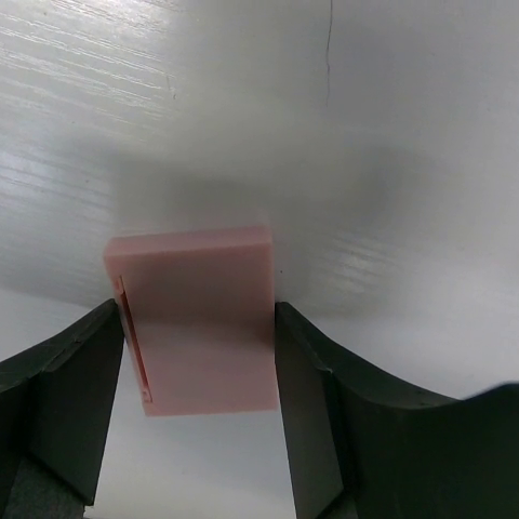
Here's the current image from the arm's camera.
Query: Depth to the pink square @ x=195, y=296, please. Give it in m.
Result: Somewhere near 0.131 meters.
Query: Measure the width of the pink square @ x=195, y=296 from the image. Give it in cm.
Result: About 4.8 centimeters, judging by the image.
